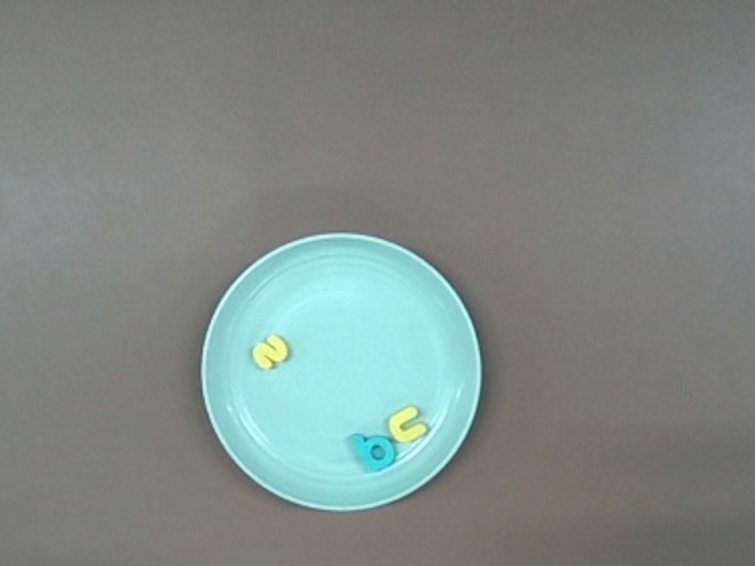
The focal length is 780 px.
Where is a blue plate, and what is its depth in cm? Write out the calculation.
Pixel: (374, 328)
Edge pixels: (243, 274), (439, 470)
Apparent span = √((439 - 243)² + (470 - 274)²) = 277 px
Actual span ≈ 19.9 cm
Distance = focal length × actual span / apparent span = 780 × 19.9 / 277 = 56.0 cm
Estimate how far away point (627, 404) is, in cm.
58.1
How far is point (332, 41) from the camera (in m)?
0.550
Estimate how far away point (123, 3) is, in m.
0.548
